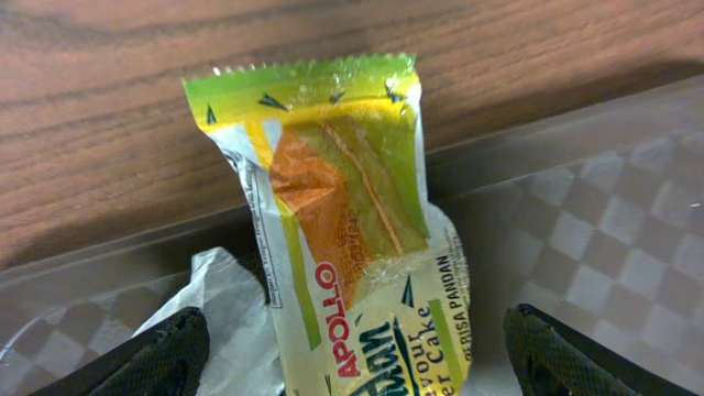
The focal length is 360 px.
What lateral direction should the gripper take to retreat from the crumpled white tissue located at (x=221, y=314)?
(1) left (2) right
2
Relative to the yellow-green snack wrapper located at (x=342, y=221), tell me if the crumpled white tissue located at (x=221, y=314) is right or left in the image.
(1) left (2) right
1
